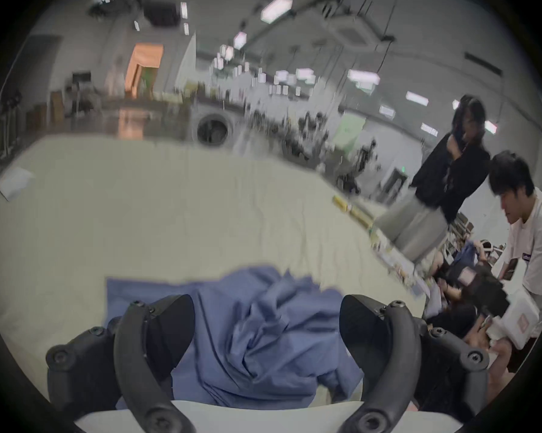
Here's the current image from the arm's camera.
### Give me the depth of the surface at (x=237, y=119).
171.1 centimetres.

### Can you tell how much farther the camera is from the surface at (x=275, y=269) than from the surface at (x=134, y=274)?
15.0 centimetres.

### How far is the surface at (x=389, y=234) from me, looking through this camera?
90.1 centimetres.

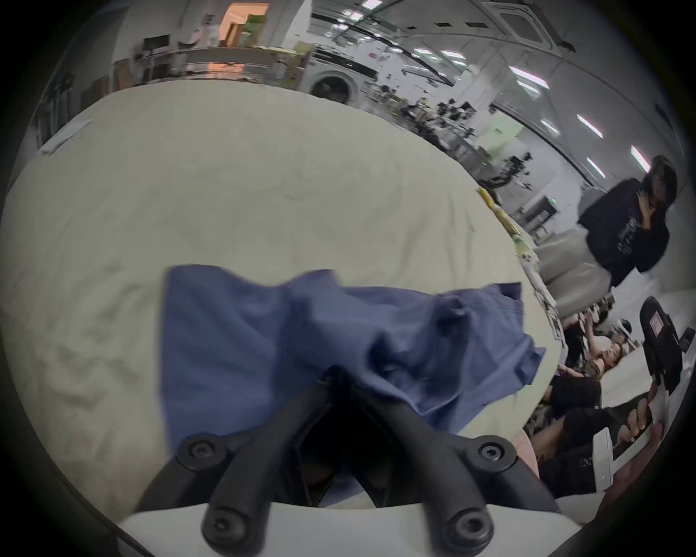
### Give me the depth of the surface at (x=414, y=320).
14.8 centimetres.

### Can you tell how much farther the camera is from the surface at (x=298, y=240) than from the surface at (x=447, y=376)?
5.6 centimetres.

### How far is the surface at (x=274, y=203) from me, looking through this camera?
19.6 centimetres.

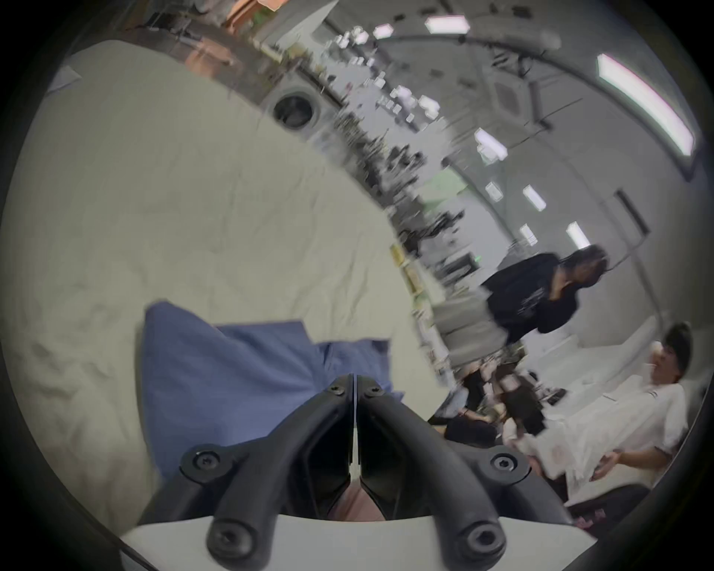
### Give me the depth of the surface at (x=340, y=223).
65.2 centimetres.

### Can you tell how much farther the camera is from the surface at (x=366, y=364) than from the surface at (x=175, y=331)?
25.1 centimetres.

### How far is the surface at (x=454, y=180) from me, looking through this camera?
492.9 centimetres.

